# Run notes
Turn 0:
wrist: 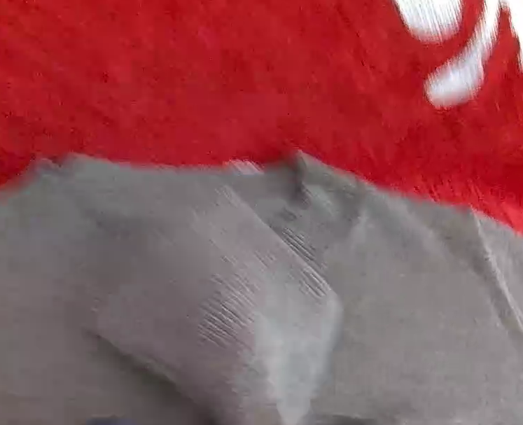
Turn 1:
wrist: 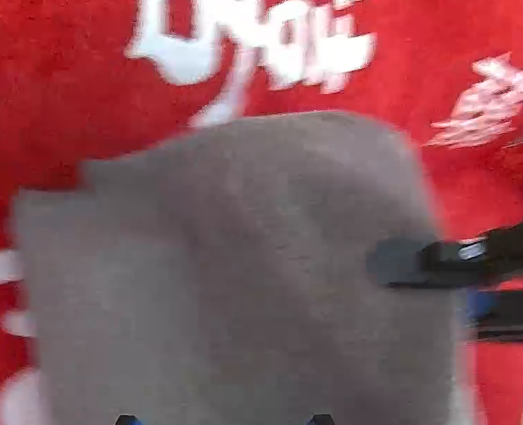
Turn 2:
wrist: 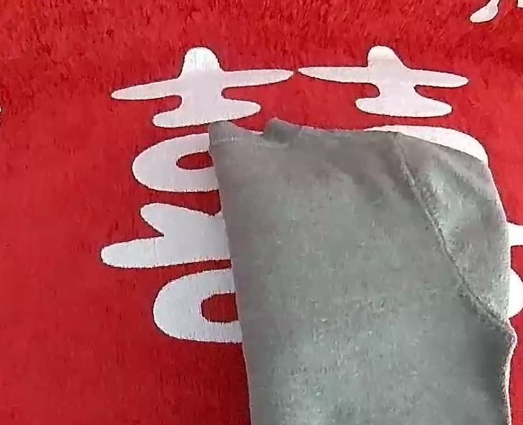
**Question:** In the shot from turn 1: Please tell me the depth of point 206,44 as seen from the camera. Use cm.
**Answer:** about 24.2 cm

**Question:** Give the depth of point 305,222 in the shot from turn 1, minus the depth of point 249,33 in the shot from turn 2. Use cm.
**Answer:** -20.5 cm

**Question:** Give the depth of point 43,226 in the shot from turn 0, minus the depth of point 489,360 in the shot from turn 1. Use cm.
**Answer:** -15.2 cm

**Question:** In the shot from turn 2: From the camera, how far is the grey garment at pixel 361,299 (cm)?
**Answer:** about 27.4 cm

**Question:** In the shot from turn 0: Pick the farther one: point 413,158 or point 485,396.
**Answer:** point 413,158

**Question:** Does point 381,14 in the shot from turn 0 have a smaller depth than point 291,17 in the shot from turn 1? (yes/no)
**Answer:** yes

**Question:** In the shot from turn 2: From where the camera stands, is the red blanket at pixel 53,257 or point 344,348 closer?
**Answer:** point 344,348

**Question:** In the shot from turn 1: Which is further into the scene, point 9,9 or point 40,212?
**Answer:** point 40,212

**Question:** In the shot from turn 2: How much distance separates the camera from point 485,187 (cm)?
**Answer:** about 31.7 cm

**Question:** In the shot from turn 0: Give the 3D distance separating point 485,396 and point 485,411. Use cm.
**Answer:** about 0.8 cm

